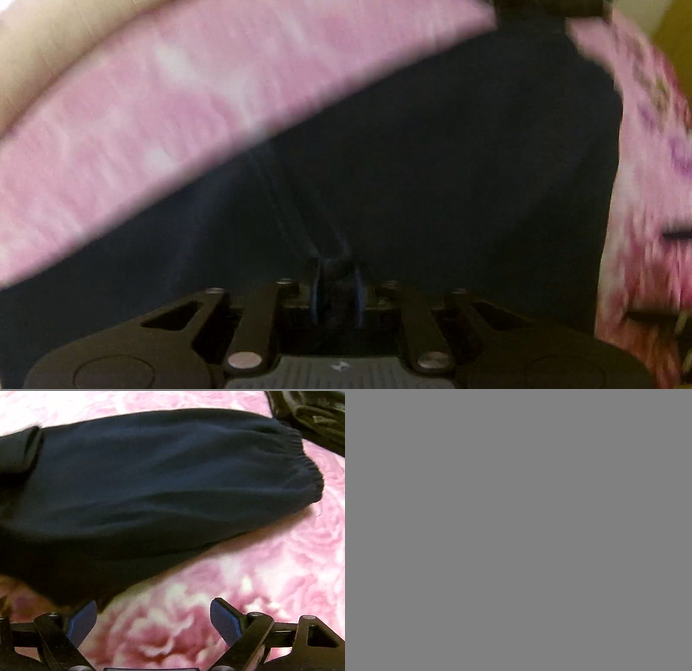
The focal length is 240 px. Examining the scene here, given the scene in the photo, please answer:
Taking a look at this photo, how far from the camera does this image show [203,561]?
0.779 feet

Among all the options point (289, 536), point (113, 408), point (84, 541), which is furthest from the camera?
point (113, 408)

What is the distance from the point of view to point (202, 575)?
0.755ft

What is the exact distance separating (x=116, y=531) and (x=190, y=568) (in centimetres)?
7.9

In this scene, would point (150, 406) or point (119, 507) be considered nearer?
point (119, 507)

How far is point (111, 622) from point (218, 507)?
0.149 m

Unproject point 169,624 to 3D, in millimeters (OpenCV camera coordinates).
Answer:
(-1, 83, 206)

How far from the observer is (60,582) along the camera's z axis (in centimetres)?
19.5

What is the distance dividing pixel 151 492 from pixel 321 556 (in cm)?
21.5

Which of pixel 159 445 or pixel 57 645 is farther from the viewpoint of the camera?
pixel 159 445

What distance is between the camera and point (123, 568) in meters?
0.207

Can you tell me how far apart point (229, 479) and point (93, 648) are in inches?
8.55

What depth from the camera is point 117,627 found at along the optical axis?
0.199m

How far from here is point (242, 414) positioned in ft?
1.012

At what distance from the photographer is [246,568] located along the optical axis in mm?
237

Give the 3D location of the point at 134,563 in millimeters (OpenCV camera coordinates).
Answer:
(-33, 29, 211)

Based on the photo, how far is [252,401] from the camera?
430mm

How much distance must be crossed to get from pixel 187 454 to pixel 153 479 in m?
0.054

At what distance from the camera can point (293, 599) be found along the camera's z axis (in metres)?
0.224

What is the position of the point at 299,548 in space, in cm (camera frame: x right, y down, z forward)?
(15.0, 1.8, 25.6)

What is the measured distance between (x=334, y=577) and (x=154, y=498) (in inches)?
9.11

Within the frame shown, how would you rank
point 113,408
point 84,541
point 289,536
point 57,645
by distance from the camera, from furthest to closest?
point 113,408 → point 289,536 → point 84,541 → point 57,645
